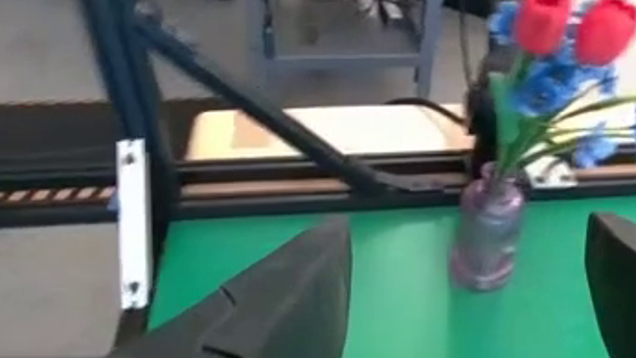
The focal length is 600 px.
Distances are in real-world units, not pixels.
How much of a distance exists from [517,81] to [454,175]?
0.312 metres

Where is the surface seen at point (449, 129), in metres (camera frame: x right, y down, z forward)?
(0.168, -0.063, 0.734)

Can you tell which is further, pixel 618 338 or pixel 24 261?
pixel 24 261

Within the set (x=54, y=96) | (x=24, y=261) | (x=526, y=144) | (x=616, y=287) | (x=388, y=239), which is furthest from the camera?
(x=54, y=96)

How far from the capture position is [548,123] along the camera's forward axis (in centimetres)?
38.4

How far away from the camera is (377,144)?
0.718m

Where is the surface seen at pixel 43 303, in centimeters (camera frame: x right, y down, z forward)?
(-66.6, 30.6, 160.2)

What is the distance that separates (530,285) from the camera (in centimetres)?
56.6

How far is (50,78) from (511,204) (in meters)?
2.221

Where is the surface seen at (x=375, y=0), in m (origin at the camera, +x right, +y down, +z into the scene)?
(0.239, -0.716, 2.342)

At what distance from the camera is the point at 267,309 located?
7.1 centimetres

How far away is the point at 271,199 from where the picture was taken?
64.8 centimetres

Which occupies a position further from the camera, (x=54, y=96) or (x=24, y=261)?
(x=54, y=96)

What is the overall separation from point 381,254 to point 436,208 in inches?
3.57

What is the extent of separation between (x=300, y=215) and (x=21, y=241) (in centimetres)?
136.2

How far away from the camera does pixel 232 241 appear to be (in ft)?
2.058

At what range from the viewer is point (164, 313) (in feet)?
1.867

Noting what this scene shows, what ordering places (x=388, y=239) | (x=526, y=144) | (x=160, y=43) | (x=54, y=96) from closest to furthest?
1. (x=526, y=144)
2. (x=160, y=43)
3. (x=388, y=239)
4. (x=54, y=96)

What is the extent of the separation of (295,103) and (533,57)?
5.838ft

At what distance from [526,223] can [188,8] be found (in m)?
2.413

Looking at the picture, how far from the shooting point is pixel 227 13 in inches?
106.31

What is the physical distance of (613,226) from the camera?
93mm
